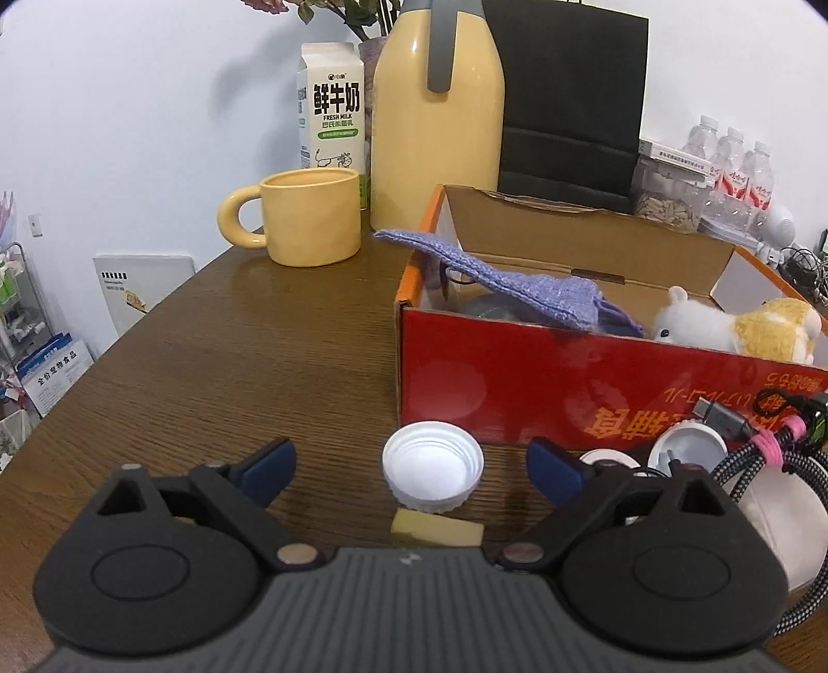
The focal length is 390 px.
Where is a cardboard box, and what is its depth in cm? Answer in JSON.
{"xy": [510, 382], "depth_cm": 15.1}
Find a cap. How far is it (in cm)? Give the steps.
Position in the image: (432, 461)
Opposite edges: (383, 467), (483, 467)
Apparent size = 483 − 383 = 100 px
True size ≈ 4.0 cm
Depth = focal length × true size / apparent size = 390 × 4.0 / 100 = 15.6 cm
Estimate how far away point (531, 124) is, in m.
0.424
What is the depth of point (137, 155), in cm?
63.1
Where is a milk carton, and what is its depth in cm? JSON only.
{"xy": [331, 73], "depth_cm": 37.2}
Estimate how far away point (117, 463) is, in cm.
15.3
